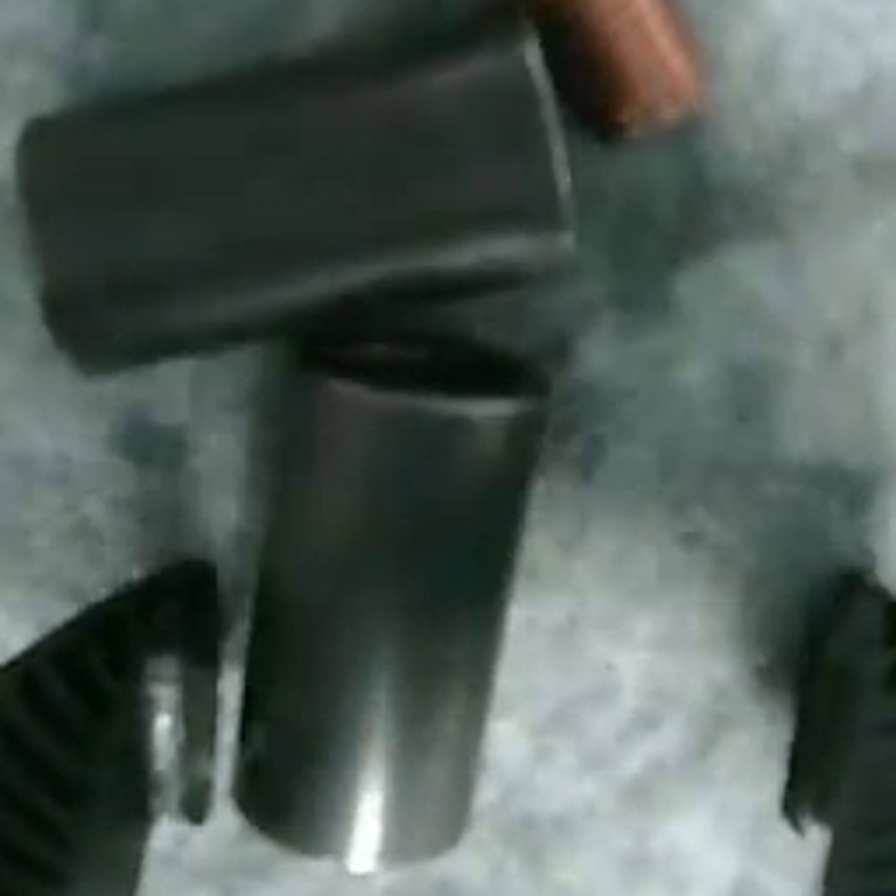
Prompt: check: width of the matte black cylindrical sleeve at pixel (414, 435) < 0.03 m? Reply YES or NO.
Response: YES

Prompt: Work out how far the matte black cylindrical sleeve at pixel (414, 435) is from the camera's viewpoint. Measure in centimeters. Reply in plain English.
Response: From the viewpoint of this photo, the matte black cylindrical sleeve at pixel (414, 435) is 10.0 cm away.

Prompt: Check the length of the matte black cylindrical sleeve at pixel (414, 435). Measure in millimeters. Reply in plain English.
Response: The object referred to as the matte black cylindrical sleeve at pixel (414, 435) is roughly 36 mm long.

